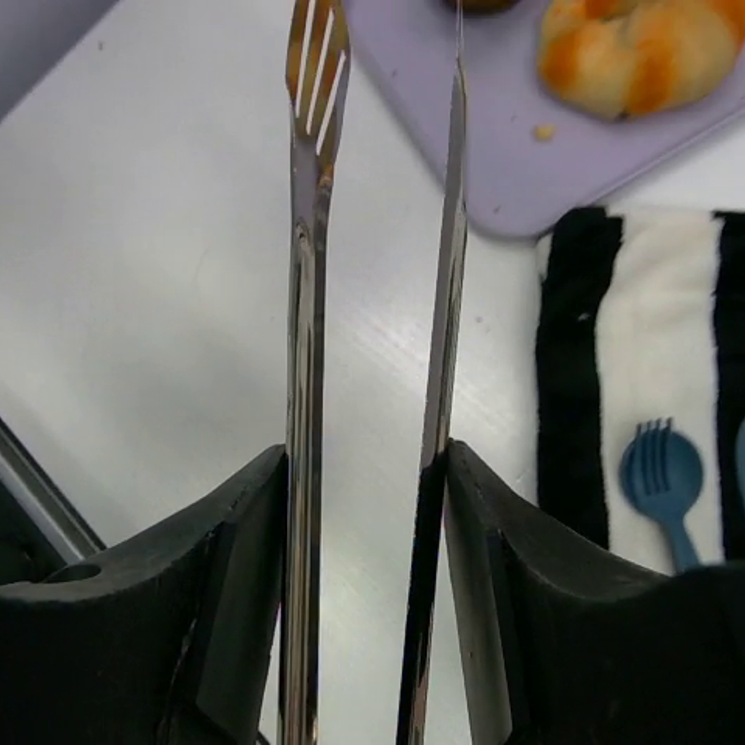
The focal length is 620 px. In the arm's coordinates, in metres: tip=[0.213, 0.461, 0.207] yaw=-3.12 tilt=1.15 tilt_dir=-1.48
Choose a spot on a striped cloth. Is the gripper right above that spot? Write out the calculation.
Striped cloth: pixel (688, 317)
Spot straight below the gripper: (435, 504)
Gap right in the picture ≈ 0.132 m
Gap up in the picture ≈ 0.089 m
Picture right, in the arm's axes = (cos(yaw), sin(yaw)) = (cos(-3.12), sin(-3.12)) = (-1.000, -0.022)
Picture up, in the arm's axes = (-sin(yaw), cos(yaw)) = (0.022, -1.000)
Move = gap right × picture right + gap up × picture up = 0.132 × (-1.000, -0.022) + 0.089 × (0.022, -1.000) = (-0.130, -0.092) m
Goal = tip + move = (0.213, 0.461) + (-0.130, -0.092) = (0.083, 0.369) m
Distance to move = √((-0.130)² + (-0.092)²) = 0.159 m
Lined up (within 0.02 m)? 0.159 ≥ 0.02, so no
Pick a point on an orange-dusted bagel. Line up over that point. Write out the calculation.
Orange-dusted bagel: pixel (620, 58)
Spot straight below the gripper: (435, 504)
Gap right in the picture ≈ 0.107 m
Gap up in the picture ≈ 0.222 m
Picture right, in the arm's axes = (cos(yaw), sin(yaw)) = (cos(-3.12), sin(-3.12)) = (-1.000, -0.022)
Picture up, in the arm's axes = (-sin(yaw), cos(yaw)) = (0.022, -1.000)
Move = gap right × picture right + gap up × picture up = 0.107 × (-1.000, -0.022) + 0.222 × (0.022, -1.000) = (-0.102, -0.224) m
Goal = tip + move = (0.213, 0.461) + (-0.102, -0.224) = (0.111, 0.237) m
Distance to move = √((-0.102)² + (-0.224)²) = 0.246 m
Lined up before the move (within 0.02 m)? 0.246 ≥ 0.02, so no
